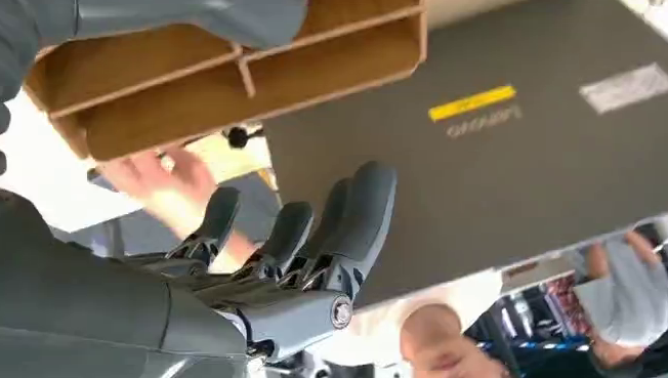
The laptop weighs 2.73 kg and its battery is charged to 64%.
Need to know if the box @ <284, 71> is further from the camera than the surface at <581, 48>. Write 1 for yes and 0 for no. -> 0
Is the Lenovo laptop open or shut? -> The Lenovo laptop is shut.
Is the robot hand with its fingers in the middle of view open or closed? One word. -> Open
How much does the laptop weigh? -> 2.73 kg
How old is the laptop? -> Can't tell from the photo.
